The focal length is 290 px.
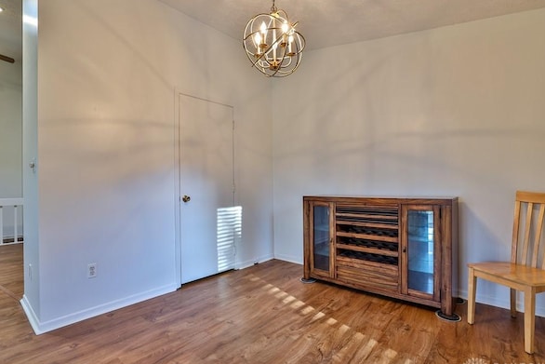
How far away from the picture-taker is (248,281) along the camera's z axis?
10.5 ft

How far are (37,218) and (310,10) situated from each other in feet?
9.65

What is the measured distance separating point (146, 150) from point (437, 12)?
302cm

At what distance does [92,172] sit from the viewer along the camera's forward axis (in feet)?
7.64

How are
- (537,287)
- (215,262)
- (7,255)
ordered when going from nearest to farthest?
(537,287) < (215,262) < (7,255)

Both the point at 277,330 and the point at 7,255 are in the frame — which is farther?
the point at 7,255

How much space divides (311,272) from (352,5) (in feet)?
8.92

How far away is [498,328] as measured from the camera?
2253 mm

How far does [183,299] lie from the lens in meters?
2.71

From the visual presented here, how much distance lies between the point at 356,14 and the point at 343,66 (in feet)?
2.38

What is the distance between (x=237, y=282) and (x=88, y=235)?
1560 mm

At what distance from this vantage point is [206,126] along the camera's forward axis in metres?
3.24

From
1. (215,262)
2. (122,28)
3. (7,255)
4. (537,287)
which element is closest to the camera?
(537,287)

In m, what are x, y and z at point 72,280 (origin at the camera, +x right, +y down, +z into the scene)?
(-1.59, 0.78, 2.22)

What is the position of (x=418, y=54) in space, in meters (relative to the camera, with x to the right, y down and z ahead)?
(1.54, -1.35, 3.06)

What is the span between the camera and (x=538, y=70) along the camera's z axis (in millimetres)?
2546

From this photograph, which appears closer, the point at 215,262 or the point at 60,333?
the point at 60,333

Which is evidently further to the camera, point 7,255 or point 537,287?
point 7,255

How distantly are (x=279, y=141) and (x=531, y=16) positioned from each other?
2797 mm

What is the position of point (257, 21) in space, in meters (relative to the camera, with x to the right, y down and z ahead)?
(-0.16, -1.68, 3.02)

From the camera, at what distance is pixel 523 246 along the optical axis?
2.57m

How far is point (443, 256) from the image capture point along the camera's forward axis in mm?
2418

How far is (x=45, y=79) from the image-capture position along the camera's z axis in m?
2.08
